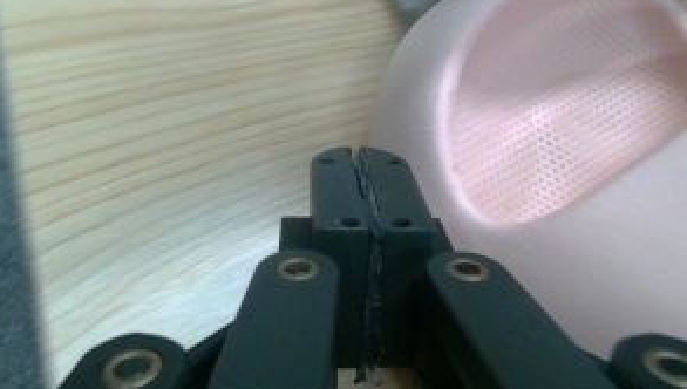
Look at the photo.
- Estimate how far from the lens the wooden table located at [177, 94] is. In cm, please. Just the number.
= 13.1
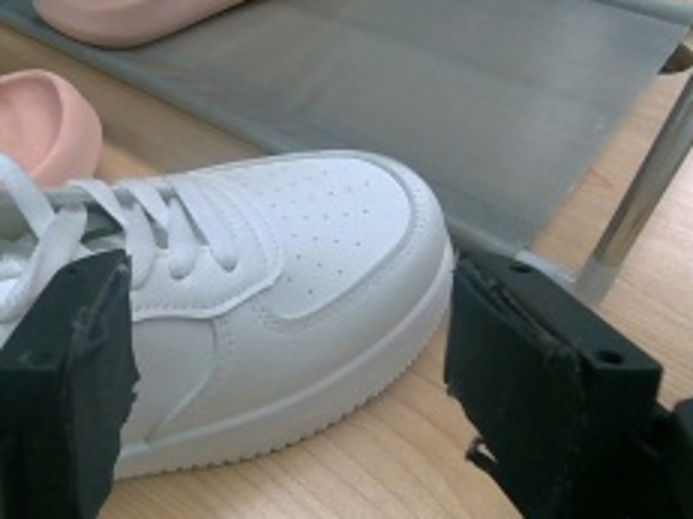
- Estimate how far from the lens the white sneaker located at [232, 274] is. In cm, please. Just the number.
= 18.0
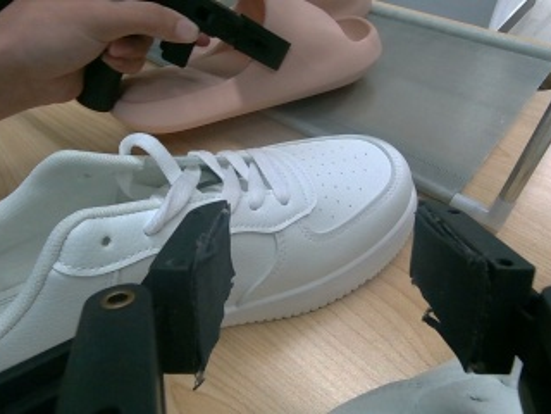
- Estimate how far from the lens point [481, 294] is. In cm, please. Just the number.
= 7.1
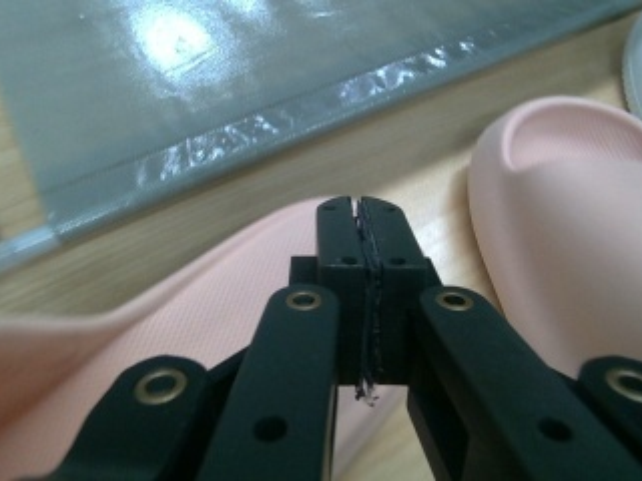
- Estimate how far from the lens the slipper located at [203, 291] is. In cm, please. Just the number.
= 15.0
